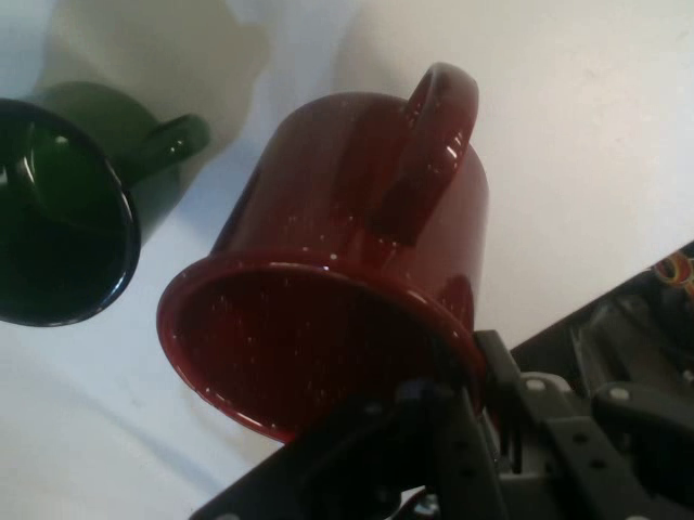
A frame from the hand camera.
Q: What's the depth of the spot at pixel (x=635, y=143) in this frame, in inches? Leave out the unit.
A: 11.8
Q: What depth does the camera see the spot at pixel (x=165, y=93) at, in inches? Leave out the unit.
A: 11.8
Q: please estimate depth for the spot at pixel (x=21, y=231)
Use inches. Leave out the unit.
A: 11.9
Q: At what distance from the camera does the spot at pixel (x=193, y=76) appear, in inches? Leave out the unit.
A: 11.6
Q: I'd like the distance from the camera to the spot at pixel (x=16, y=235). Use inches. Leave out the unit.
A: 11.8
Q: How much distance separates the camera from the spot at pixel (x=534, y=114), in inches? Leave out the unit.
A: 11.7
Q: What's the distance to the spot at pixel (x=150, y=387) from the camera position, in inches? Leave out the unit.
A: 14.5
